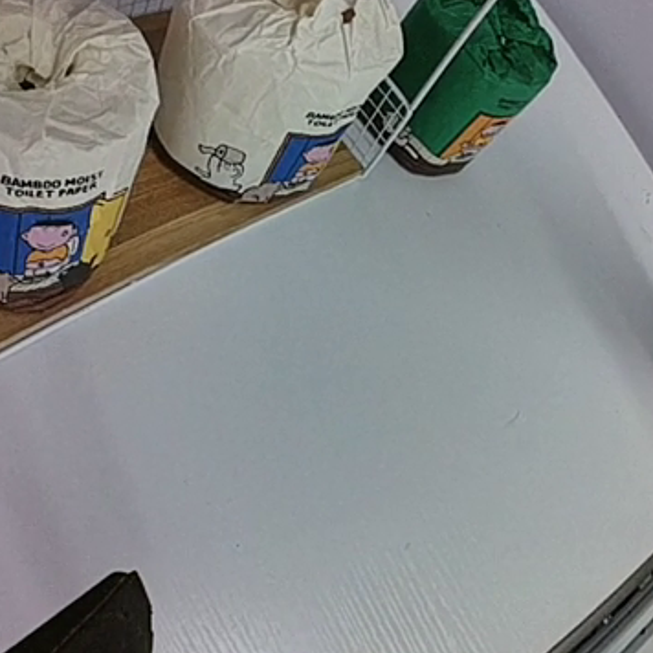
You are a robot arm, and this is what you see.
1. From the camera's view, which side of the green roll at (505, 63), right or left, is nearer to the gripper?
[1] right
[2] left
[2]
2. If a robot misplaced the green roll at (505, 63) onto the white roll at (28, 76)'s location, which direction in the image fixes it, right or left?
[1] left
[2] right
[2]
